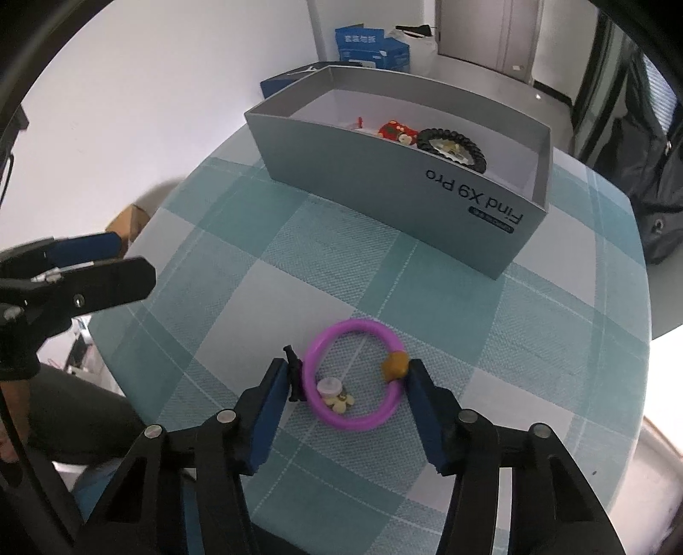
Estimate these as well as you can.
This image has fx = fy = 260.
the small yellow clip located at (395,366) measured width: 1.3cm.
